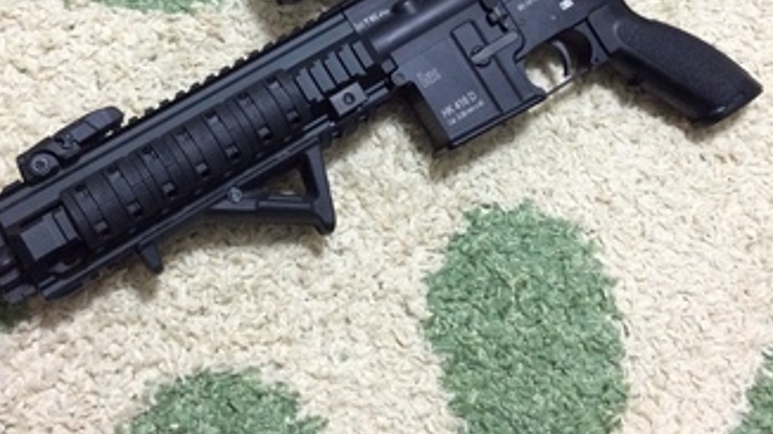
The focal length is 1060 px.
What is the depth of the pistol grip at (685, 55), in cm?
72.0
